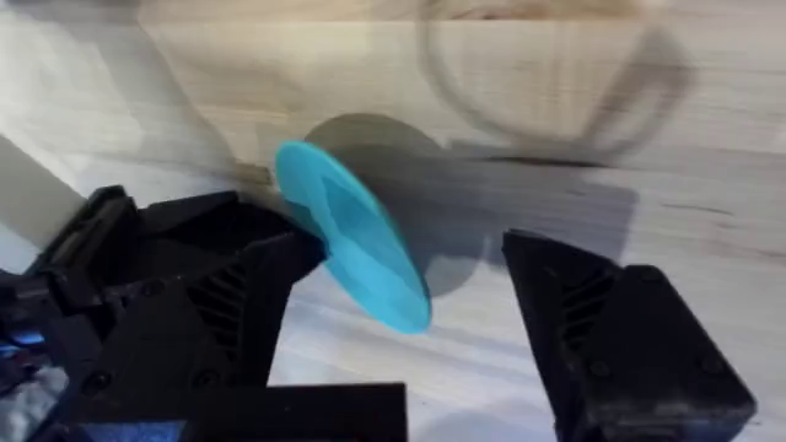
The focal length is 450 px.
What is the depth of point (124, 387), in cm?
10.8
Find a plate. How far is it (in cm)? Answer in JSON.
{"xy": [357, 251], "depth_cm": 24.6}
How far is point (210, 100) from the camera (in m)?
0.26
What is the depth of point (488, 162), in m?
0.21
